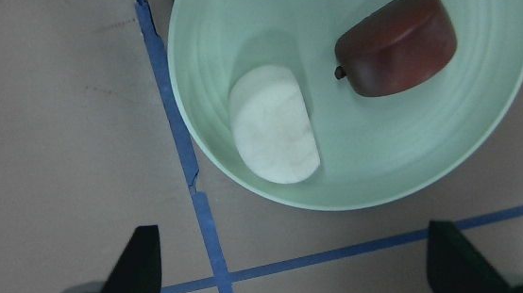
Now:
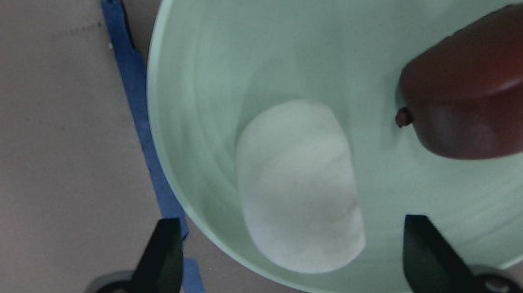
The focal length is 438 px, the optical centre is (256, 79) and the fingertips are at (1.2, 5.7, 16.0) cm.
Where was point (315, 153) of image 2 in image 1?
[277, 93]
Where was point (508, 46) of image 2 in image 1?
[397, 17]
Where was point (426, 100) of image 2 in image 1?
[348, 56]
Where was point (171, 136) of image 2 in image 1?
[184, 89]
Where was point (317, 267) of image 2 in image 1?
[287, 176]
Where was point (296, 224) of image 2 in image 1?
[268, 143]
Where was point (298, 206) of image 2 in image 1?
[269, 130]
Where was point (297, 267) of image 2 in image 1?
[273, 176]
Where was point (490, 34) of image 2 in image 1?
[389, 12]
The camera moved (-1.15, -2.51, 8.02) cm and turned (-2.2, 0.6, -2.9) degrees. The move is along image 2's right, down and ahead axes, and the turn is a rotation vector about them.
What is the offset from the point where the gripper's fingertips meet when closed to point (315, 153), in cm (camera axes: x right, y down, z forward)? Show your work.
Same point in image 1: (277, 93)
Lens distortion: small
Corrected for the turn = (277, 93) rotated by (2.2, -0.6, 2.9) degrees = (272, 77)
Parallax in y = 77 − 153 = -76 px
Pixels from centre = 77 − 79 = -2 px
Depth = (focal length × move down − pixels from centre × move ahead) / parallax = (438 × (-2.51) − (-2) × 8.02) / (-76) = (-1099.38 − (-16.04)) / (-76) = -1083.34 / (-76) = 14.3 cm
Right of the camera = (x − centre x) × depth / focal length = (315 − 256) × 14.3 / 438 = 1.9 cm
Down from the camera = (y − centre y) × depth / focal length = (153 − 79) × 14.3 / 438 = 2.4 cm
From the fingertips = (right, down, depth) − fingertips = (1.9, 2.4, 14.3) − (1.2, 5.7, 16.0) = (0.7, -3.3, -1.7) cm
Between the fingers? no
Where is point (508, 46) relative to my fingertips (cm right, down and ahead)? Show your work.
Same point in image 1: (397, 17)
Lens distortion: small
Corrected for the turn = (397, 17) rotated by (2.2, -0.6, 2.9) degrees = (396, 7)
Parallax in x = 396 − 508 = -112 px
Pixels from centre = 396 − 256 = 140 px
Depth = (focal length × move right − pixels from centre × move ahead) / parallax = (438 × (-1.15) − 140 × 8.02) / (-112) = (-503.7 − 1122.8) / (-112) = -1626.5 / (-112) = 14.5 cm
Right of the camera = (x − centre x) × depth / focal length = (508 − 256) × 14.5 / 438 = 8.3 cm
Down from the camera = (y − centre y) × depth / focal length = (46 − 79) × 14.5 / 438 = -1.1 cm
From the fingertips = (right, down, depth) − fingertips = (8.3, -1.1, 14.5) − (1.2, 5.7, 16.0) = (7.1, -6.8, -1.5) cm
Between the fingers? no
